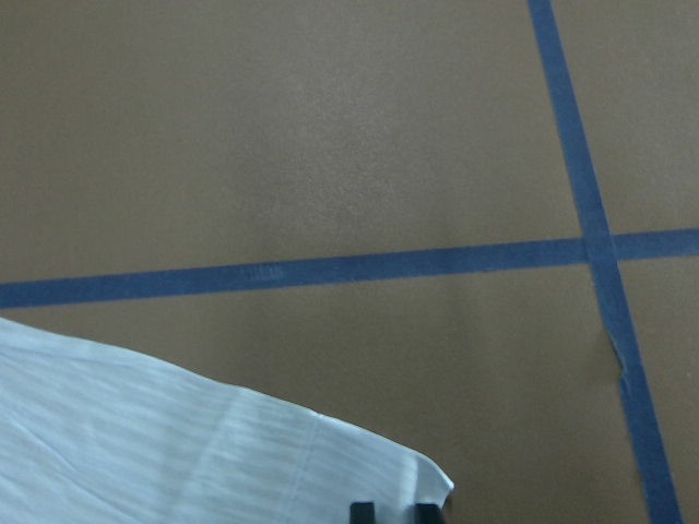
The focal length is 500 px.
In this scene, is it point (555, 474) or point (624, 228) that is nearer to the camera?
point (555, 474)

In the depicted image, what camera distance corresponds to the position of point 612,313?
0.176 m

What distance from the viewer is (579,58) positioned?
8.34 inches

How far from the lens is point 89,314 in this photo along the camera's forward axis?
182mm

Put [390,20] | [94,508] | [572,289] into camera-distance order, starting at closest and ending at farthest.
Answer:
[94,508] → [572,289] → [390,20]

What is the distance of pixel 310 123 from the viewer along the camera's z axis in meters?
0.205

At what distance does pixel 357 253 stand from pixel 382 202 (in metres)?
0.023

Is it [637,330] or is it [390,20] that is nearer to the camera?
[637,330]

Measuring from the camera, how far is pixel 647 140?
198mm

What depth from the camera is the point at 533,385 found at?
0.553ft

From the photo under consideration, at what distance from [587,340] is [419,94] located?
0.376ft

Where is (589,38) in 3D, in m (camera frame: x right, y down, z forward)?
(0.102, -0.095, 0.215)

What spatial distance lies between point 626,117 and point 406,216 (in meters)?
0.099

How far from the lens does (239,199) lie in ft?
0.639

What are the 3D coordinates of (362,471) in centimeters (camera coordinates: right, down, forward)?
(0.4, 6.6, 15.8)

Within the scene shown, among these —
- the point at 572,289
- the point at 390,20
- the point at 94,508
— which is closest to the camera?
the point at 94,508

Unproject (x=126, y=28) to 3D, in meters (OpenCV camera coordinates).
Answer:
(-0.100, -0.104, 0.225)

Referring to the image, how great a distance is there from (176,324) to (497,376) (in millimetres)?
113

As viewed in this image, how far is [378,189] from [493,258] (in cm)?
5.0

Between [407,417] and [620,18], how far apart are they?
192 millimetres

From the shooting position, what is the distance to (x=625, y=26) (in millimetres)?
217

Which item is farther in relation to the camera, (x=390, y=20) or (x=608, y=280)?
(x=390, y=20)

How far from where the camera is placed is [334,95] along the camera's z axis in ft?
0.687
